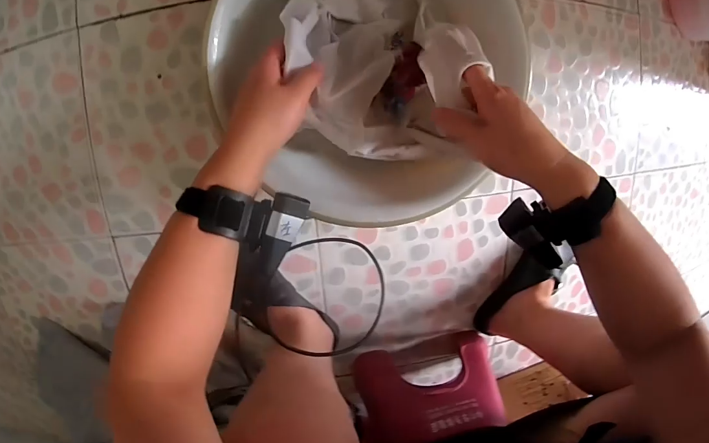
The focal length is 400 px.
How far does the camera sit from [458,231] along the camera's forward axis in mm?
591

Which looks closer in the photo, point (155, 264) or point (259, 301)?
point (155, 264)

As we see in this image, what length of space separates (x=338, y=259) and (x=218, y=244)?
0.980ft

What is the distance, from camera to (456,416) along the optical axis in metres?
0.505

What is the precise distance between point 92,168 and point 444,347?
2.073 ft

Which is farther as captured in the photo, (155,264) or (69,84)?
(69,84)

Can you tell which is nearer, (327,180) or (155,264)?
(155,264)

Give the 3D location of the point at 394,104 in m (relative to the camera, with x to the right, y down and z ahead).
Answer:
(0.047, -0.135, 0.445)

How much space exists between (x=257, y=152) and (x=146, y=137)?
259 mm

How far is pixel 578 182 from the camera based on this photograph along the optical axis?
275 millimetres

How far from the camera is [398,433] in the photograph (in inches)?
19.78

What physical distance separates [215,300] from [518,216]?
0.855 feet

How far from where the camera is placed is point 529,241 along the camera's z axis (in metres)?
0.328

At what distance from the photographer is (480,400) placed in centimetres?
52.6

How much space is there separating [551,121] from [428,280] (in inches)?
12.50

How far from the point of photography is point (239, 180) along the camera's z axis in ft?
0.938

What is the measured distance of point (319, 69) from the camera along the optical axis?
0.347m

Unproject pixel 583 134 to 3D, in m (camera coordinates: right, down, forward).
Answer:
(0.386, -0.138, 0.574)

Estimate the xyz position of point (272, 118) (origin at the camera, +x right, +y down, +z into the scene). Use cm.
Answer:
(-6.3, -7.9, 29.5)

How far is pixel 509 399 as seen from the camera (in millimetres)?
673

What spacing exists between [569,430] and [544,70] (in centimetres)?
48.7
